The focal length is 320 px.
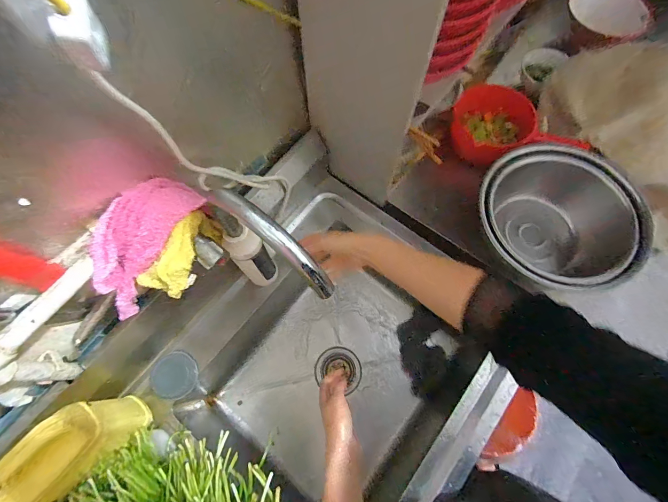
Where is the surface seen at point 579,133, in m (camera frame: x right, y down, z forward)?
(0.461, -0.220, 0.607)

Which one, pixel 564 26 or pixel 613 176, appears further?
pixel 564 26

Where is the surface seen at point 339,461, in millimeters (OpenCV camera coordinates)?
(8, 275, 426)

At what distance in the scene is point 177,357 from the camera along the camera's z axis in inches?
23.57

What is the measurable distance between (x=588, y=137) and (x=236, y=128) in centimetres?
64.0

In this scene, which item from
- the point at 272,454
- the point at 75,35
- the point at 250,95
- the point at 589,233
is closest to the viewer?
the point at 75,35

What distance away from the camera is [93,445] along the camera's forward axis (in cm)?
41.9

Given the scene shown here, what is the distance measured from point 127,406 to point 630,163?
3.402 ft

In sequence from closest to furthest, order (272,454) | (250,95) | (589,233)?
(250,95) < (589,233) < (272,454)

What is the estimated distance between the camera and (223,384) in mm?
725

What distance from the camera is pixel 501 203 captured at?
655 mm

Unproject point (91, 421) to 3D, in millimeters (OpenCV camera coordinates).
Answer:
(-312, 219, 416)

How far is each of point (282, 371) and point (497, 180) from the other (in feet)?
2.00

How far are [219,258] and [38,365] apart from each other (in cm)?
27.3

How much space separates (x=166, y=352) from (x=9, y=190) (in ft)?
1.24

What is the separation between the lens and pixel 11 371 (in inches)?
14.38

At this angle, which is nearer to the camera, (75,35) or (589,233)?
(75,35)

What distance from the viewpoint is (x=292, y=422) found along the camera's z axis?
0.73 meters

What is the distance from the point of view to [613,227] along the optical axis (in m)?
0.57

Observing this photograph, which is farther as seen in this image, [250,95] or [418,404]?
[418,404]

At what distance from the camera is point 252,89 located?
1.758ft

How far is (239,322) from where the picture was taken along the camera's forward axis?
65.3 cm

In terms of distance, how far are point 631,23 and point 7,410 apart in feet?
4.22
